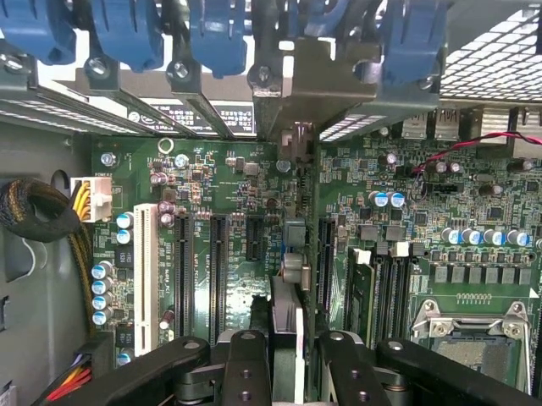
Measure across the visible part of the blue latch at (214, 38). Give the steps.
Real size ≈ 1.1 cm
Opposite edges: (190, 39), (243, 37)
Size in the image = √((243 - 190)² + (39 - 37)²) = 53 px
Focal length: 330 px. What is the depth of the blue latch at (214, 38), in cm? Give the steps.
Depth = focal length × real size / size in the image = 330 × 1.1 / 53 = 6.8 cm
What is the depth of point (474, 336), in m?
0.204
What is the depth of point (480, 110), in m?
0.166
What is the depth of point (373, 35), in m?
0.076
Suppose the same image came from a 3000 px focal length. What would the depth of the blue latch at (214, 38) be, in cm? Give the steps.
Depth = focal length × real size / size in the image = 3000 × 1.1 / 53 = 62.3 cm
